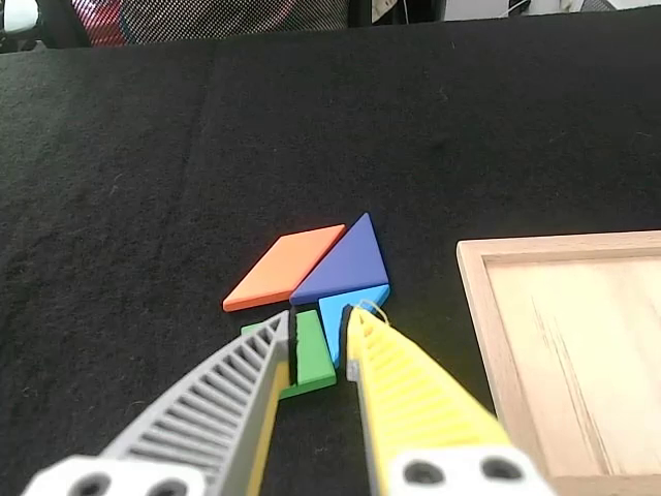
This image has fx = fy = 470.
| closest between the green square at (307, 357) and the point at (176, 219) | The green square at (307, 357) |
